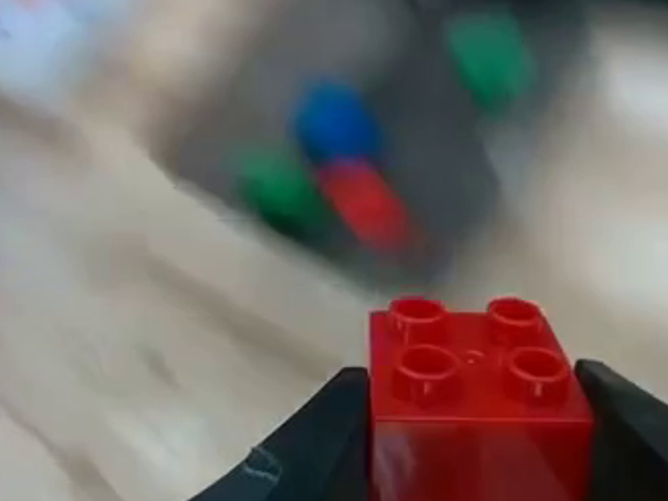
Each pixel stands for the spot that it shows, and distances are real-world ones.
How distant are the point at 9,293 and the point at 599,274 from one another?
39.5cm

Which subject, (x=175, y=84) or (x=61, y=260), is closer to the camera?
(x=61, y=260)

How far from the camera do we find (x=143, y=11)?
1.891ft

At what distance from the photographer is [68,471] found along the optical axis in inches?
15.15

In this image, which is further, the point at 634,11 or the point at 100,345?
the point at 100,345

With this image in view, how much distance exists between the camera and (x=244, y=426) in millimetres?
346

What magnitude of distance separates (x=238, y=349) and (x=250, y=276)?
0.045 metres

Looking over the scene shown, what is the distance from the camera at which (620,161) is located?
1.050 feet

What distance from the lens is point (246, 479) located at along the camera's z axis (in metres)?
0.068

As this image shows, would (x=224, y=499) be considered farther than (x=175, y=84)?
No

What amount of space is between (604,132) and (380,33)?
0.133 metres

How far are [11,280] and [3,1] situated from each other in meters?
0.247

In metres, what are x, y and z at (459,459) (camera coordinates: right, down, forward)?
(0.017, 0.028, 0.087)

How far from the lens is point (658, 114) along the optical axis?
0.322 meters

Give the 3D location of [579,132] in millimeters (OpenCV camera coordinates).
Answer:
(130, -62, 338)

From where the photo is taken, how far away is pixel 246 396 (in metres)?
0.354

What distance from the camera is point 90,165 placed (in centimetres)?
51.6
